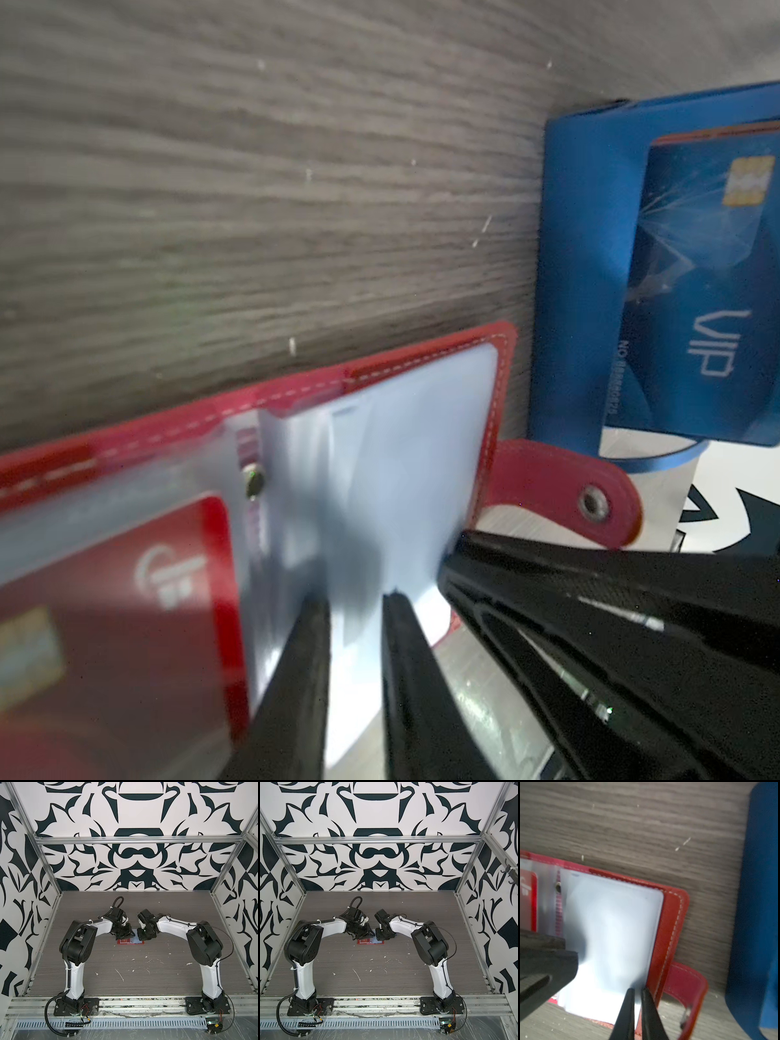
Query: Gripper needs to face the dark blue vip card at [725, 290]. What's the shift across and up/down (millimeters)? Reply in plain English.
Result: Lining the jaws up with the dark blue vip card at [725, 290] requires a translation of 110 millimetres to the right and 52 millimetres up.
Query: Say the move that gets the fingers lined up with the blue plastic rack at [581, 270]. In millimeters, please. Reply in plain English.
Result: Centering the claw on the blue plastic rack at [581, 270] means moving it 70 millimetres to the right and 57 millimetres up.
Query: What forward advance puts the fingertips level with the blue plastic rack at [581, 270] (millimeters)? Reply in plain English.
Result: The along-axis distance from the fingertips to the blue plastic rack at [581, 270] works out to 64 millimetres.
